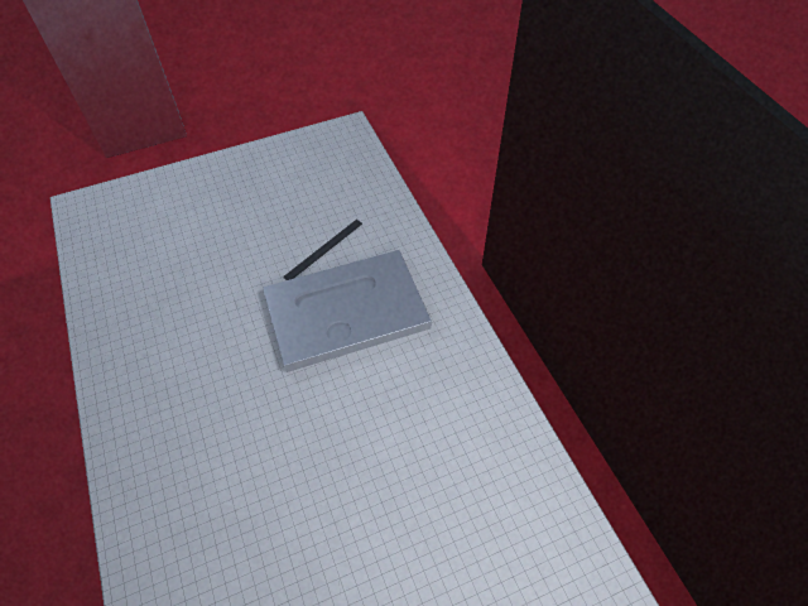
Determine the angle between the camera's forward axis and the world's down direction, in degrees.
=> 35 degrees
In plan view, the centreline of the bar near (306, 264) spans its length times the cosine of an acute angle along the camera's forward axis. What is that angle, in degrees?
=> 43 degrees
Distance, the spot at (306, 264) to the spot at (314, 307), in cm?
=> 10 centimeters
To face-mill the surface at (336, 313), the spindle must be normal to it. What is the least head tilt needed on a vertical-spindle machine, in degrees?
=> 0 degrees
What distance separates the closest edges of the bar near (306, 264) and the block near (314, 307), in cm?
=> 1 centimeter
